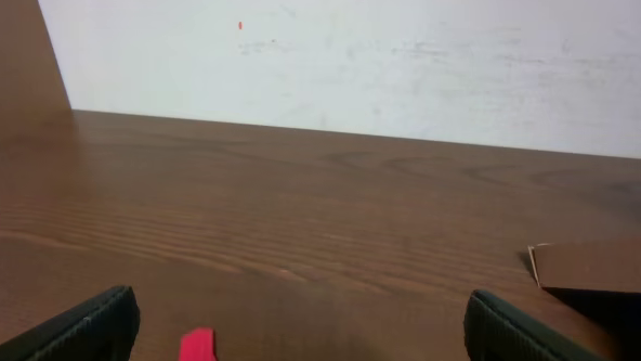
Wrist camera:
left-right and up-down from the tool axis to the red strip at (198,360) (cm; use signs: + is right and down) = -7, 15
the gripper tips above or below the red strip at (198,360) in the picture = above
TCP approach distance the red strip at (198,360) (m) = 0.10
